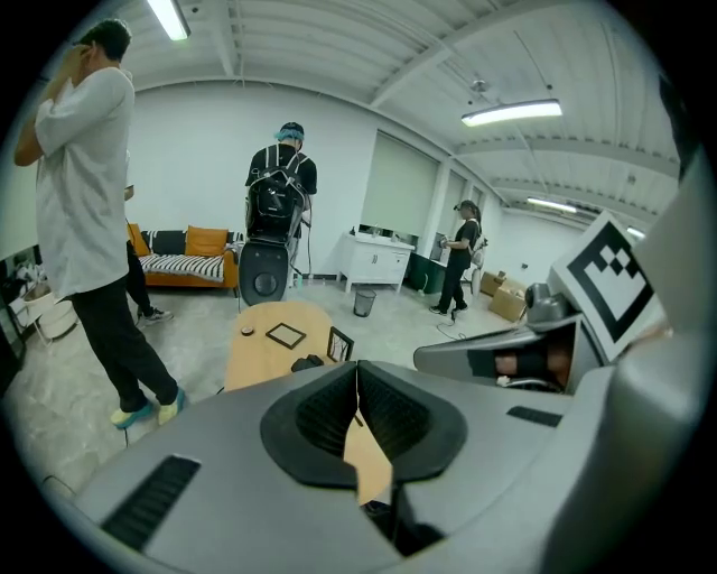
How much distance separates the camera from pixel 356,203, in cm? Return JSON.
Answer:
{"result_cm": 242.2}
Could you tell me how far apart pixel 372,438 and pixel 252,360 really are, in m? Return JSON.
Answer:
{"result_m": 0.507}
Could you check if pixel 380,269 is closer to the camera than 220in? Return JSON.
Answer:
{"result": true}
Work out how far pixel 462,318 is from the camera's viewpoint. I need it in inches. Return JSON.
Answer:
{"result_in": 88.3}
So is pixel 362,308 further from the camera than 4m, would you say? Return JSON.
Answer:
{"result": false}
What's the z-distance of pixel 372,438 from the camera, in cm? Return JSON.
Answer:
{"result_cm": 39.5}
